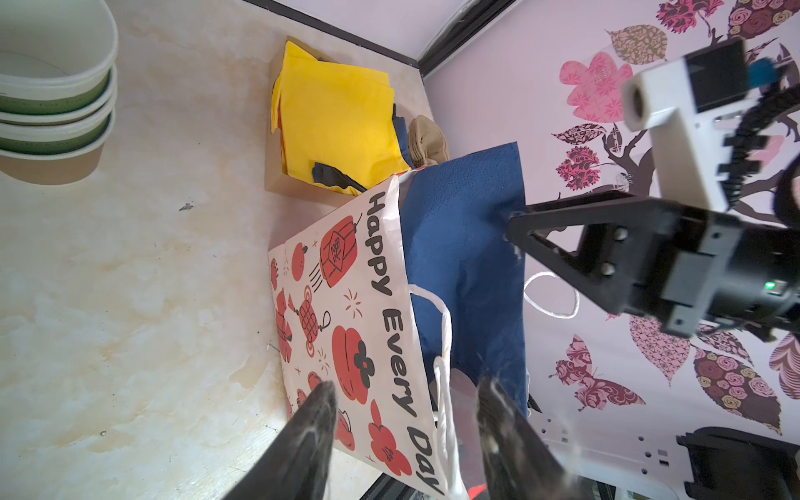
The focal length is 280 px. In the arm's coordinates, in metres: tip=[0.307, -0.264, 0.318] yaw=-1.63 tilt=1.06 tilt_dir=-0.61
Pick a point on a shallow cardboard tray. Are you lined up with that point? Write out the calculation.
Shallow cardboard tray: pixel (273, 173)
Spot straight below the gripper: (206, 369)
Error right in the image ≈ 0.020 m
Error up in the image ≈ 0.220 m
Image right, in the arm's axes = (cos(yaw), sin(yaw)) = (cos(-1.63), sin(-1.63)) = (-0.059, -0.998)
Image up, in the arm's axes = (-sin(yaw), cos(yaw)) = (0.998, -0.059)
Move = error right × image right + error up × image up = 0.020 × (-0.059, -0.998) + 0.220 × (0.998, -0.059) = (0.218, -0.033) m
Goal = tip + move = (0.307, -0.264) + (0.218, -0.033) = (0.525, -0.297) m
Distance to move = √(0.218² + (-0.033)²) = 0.220 m
Lined up (within 0.02 m)? 0.220 ≥ 0.02, so no
